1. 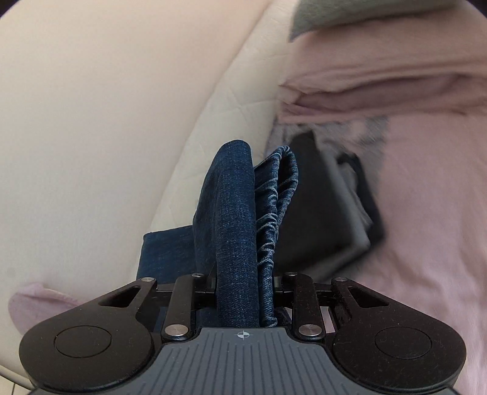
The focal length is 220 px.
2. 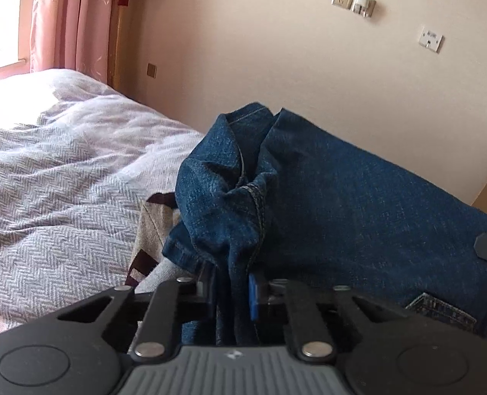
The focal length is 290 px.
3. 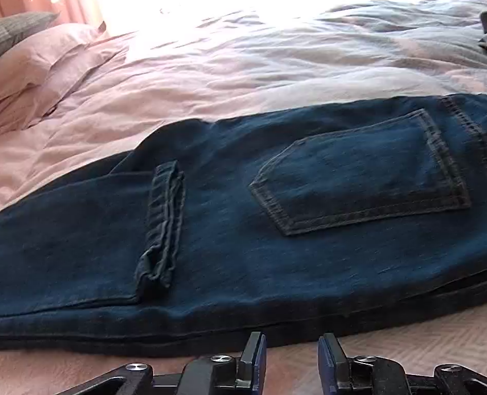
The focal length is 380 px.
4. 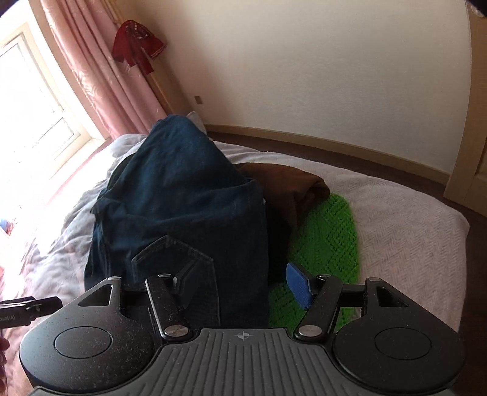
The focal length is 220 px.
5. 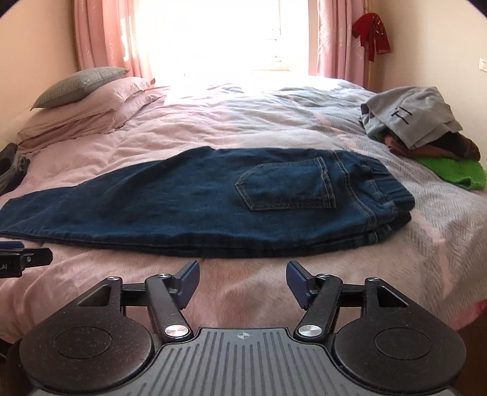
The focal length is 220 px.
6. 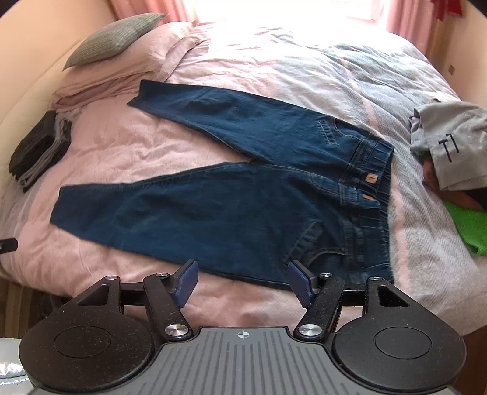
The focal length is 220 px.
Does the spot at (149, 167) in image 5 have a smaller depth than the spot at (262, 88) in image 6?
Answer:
yes
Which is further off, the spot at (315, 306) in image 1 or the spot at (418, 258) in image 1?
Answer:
the spot at (418, 258) in image 1
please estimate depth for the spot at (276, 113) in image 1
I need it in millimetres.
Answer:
695 mm
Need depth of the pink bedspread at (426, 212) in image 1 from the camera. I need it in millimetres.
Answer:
261 mm
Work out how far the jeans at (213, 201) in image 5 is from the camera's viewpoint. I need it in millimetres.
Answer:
324 mm
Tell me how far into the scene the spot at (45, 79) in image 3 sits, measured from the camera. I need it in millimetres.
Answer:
754 mm
